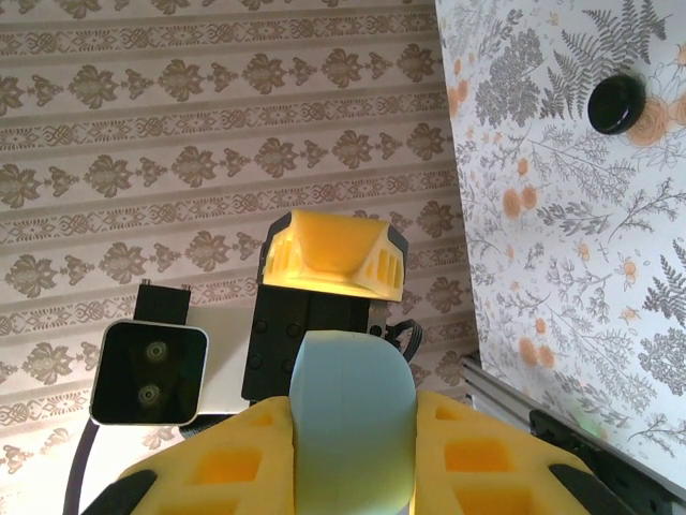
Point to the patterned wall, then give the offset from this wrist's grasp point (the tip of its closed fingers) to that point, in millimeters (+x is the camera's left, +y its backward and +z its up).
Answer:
(161, 161), offset (305, -591, 193)

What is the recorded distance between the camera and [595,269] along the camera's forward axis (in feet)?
1.40

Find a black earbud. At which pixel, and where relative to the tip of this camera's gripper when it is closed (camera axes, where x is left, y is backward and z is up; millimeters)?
[617, 104], offset (-228, -255, 164)

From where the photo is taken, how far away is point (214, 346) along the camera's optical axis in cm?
19.4

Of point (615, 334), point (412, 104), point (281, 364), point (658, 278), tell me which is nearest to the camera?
point (281, 364)

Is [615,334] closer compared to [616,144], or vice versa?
[616,144]

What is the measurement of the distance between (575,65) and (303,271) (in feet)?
1.37

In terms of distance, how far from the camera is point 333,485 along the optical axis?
3.02 inches

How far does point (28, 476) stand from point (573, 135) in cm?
91.5

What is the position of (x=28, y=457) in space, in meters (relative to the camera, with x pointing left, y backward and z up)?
(0.508, -0.662, -0.320)

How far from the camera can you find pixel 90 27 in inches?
25.75

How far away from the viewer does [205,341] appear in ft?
0.60

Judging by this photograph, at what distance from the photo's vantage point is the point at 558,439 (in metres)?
0.51

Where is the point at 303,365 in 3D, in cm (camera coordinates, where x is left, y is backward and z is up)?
(0.9, -8.5, -2.2)

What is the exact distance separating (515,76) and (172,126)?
524 mm

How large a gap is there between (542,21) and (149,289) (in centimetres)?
47.7

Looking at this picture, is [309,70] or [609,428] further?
[309,70]

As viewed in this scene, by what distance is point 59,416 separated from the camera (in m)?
0.67

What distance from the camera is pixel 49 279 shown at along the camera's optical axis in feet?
2.16
